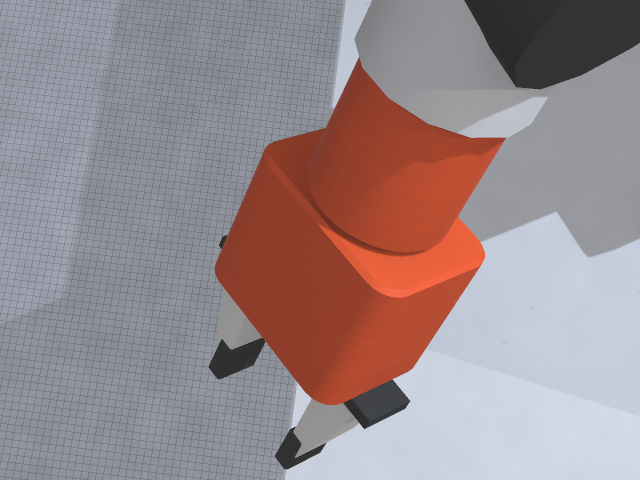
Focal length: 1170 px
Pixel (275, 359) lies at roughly 1678 millimetres from the camera.
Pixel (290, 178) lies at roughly 393 millimetres from the camera.
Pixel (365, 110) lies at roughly 355 millimetres from the camera.
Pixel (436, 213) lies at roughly 372 millimetres from the camera.
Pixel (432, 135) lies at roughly 347 millimetres from the camera.
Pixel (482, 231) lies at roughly 859 millimetres from the camera.
